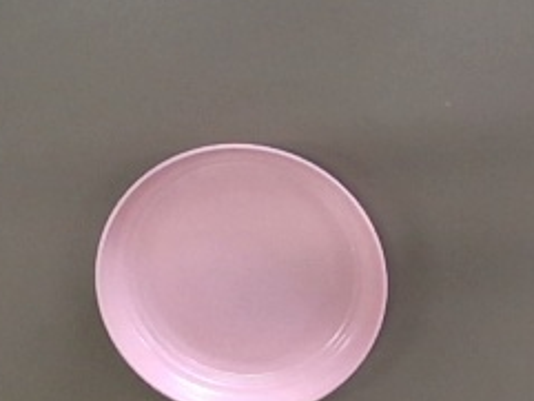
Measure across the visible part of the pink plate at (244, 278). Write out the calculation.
True span ≈ 19.8 cm
Edge pixels: (96, 281), (386, 281)
Span in the image = 386 − 96 = 290 px
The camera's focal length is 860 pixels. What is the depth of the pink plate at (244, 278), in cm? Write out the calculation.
Depth = focal length × true span / span in the image = 860 × 19.8 / 290 = 58.7 cm
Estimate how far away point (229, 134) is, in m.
0.582
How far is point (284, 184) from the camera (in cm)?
58.5
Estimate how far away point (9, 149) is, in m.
0.588
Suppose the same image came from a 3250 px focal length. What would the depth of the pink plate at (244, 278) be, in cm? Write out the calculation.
Depth = focal length × true span / span in the image = 3250 × 19.8 / 290 = 221.9 cm
